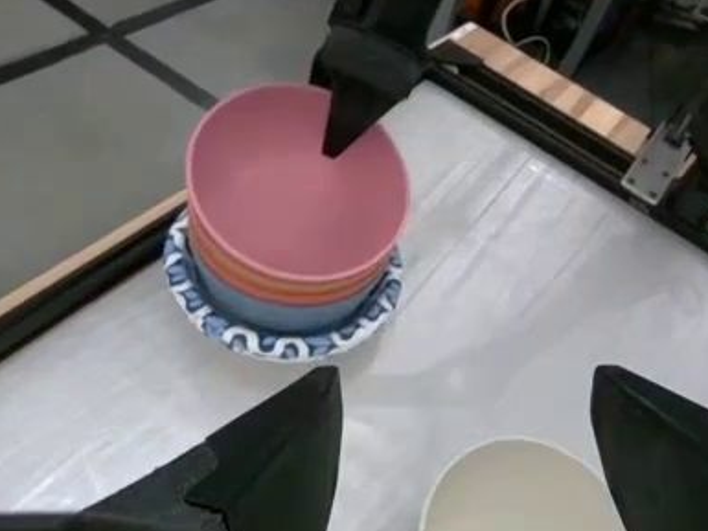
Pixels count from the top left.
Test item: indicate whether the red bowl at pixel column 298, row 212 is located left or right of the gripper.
left

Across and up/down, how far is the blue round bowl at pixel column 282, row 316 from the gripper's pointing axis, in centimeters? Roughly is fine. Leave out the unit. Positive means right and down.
-10, 11

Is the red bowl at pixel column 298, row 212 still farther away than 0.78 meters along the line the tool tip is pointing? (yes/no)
no

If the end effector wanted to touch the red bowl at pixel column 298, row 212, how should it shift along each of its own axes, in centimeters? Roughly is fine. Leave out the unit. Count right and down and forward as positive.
-10, 4, 36

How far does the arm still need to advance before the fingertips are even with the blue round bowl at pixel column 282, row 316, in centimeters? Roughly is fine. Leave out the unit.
30

